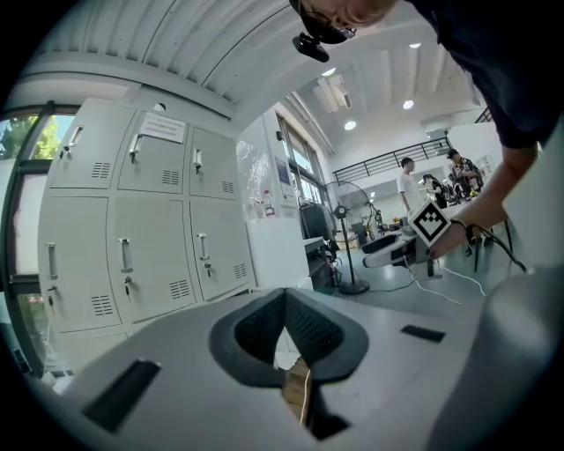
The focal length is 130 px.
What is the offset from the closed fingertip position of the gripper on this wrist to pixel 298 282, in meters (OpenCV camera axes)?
(0.099, 0.362, 0.793)

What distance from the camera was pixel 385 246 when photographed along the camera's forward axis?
283 mm

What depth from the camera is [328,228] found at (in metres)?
2.349

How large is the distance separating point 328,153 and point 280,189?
4893 millimetres

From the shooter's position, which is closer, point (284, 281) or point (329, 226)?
point (284, 281)

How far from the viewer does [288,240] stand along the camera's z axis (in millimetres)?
918

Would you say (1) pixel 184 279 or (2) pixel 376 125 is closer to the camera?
(1) pixel 184 279

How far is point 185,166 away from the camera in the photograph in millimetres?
491

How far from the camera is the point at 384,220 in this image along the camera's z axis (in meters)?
5.070

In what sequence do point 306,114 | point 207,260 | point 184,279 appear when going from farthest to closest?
point 306,114, point 207,260, point 184,279

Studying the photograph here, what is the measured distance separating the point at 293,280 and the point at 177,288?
675 mm

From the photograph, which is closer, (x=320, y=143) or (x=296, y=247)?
(x=296, y=247)

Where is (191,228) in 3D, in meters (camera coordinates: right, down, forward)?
(-0.372, 0.017, 0.479)

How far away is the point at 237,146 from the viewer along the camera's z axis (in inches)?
34.61

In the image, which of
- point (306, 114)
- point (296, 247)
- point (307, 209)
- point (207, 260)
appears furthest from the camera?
point (306, 114)

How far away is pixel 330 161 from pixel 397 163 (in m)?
2.895

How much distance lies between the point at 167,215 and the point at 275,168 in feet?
5.641

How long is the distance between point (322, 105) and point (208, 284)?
5.538m

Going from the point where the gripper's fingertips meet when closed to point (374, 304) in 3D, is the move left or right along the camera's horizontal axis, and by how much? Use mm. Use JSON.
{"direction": "right", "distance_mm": 964}

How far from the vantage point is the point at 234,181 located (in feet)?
2.345

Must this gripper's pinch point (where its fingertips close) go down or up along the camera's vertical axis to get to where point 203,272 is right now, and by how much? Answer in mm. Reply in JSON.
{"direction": "down", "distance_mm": 142}

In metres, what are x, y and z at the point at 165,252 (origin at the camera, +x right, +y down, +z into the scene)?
(-0.422, 0.100, 0.379)

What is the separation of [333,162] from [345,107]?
92.66 inches

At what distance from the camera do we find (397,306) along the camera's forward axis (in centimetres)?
94.3

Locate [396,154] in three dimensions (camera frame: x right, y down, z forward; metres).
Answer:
(4.619, -2.868, 4.100)

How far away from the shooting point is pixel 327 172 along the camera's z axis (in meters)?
5.154

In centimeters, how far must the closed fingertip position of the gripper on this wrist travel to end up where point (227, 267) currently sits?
54.9
